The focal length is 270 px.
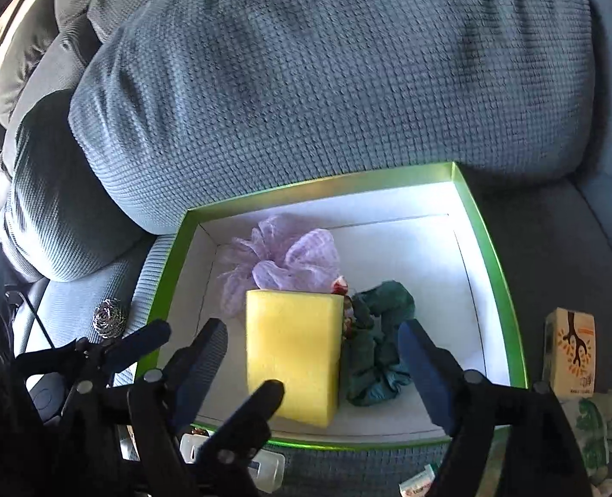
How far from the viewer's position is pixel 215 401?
20.2cm

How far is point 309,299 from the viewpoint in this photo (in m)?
0.159

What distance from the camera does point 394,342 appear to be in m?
0.165

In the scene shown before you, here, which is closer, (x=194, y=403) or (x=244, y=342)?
(x=194, y=403)

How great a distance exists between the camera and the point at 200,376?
0.265 feet

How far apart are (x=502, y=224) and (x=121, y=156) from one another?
0.405 meters

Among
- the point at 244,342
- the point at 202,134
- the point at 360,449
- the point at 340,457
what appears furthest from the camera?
the point at 244,342

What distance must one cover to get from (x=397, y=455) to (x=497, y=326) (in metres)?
0.114

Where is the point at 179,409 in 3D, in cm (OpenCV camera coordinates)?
(-3.9, 4.9, 6.3)

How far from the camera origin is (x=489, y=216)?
0.223m

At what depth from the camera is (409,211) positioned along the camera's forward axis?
242 mm

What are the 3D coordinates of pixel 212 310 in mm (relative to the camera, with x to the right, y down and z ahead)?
(-98, 65, 259)

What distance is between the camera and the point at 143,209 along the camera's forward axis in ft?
0.915

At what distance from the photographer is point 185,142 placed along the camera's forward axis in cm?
20.6

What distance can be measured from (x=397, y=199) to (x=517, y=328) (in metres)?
0.159

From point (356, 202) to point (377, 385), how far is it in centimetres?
16.0

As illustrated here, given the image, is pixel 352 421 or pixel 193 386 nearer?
pixel 193 386

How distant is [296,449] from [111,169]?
33.9 centimetres

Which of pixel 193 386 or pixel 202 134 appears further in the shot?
pixel 202 134

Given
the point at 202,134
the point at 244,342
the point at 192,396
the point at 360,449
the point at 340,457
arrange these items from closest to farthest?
the point at 192,396 < the point at 360,449 < the point at 340,457 < the point at 202,134 < the point at 244,342

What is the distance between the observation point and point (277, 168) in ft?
0.717

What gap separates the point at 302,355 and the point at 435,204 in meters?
0.183

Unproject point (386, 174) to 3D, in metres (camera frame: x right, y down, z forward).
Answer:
(0.068, -0.063, 0.211)
